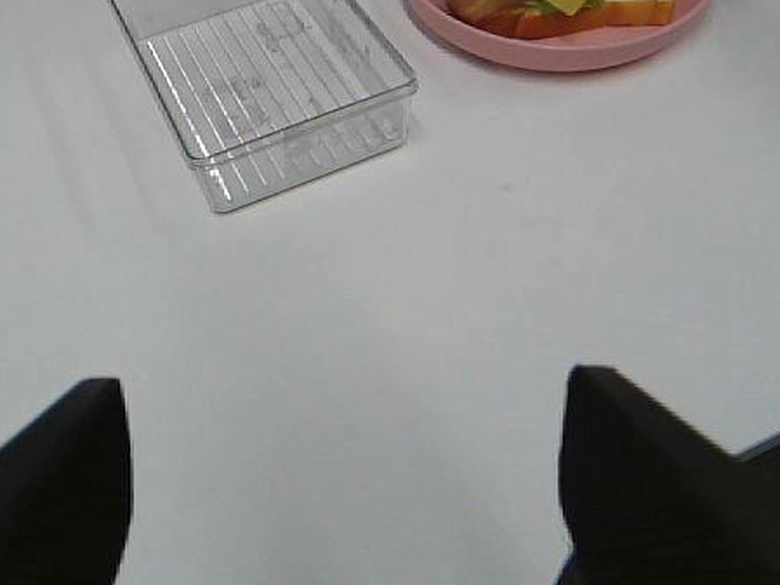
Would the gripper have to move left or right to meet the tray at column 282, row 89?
Left.
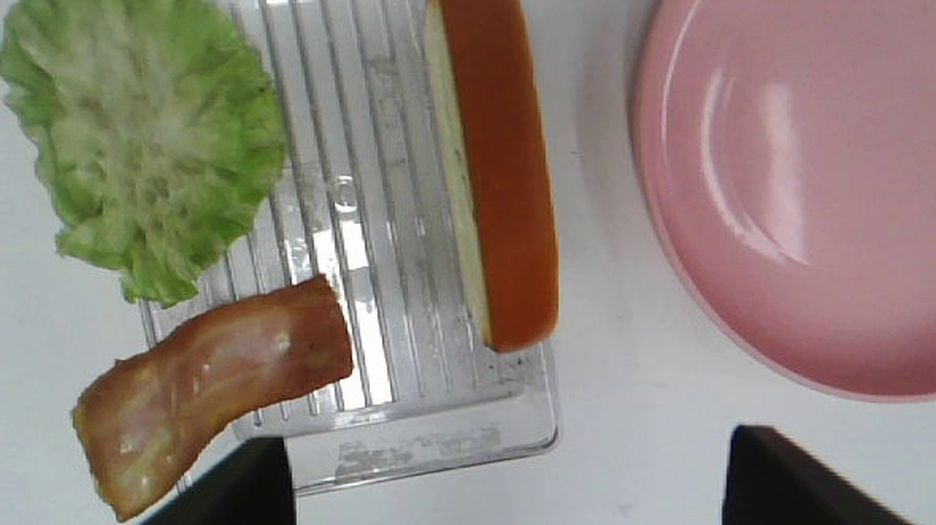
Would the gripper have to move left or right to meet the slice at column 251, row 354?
Left.
